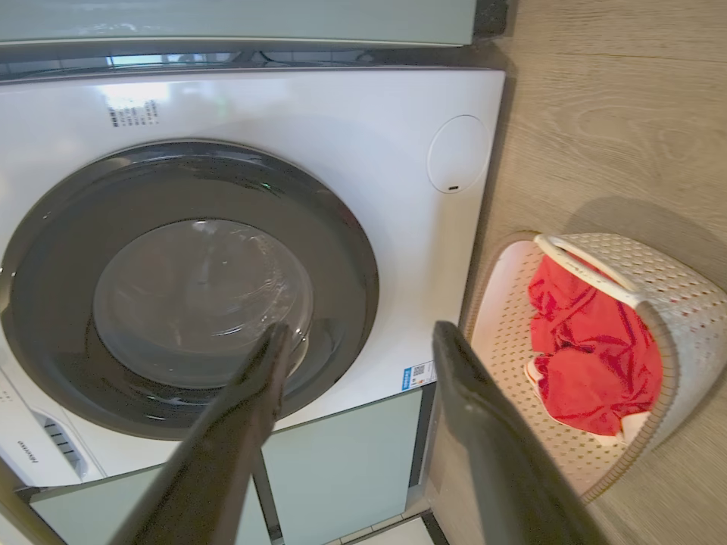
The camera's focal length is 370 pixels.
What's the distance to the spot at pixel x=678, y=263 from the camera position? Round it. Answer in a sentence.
Along the camera's viewing axis, the spot at pixel x=678, y=263 is 38 cm out.
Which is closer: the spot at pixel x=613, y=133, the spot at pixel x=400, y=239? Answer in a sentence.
Between the spot at pixel x=400, y=239 and the spot at pixel x=613, y=133, the nearer to the camera turns out to be the spot at pixel x=613, y=133.
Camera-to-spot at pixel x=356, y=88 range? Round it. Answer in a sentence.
The camera sees the spot at pixel x=356, y=88 at a depth of 47 cm.
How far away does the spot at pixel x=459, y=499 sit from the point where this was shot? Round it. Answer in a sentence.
The depth of the spot at pixel x=459, y=499 is 97 cm.
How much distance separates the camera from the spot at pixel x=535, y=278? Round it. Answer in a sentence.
Along the camera's viewing axis, the spot at pixel x=535, y=278 is 47 cm out.
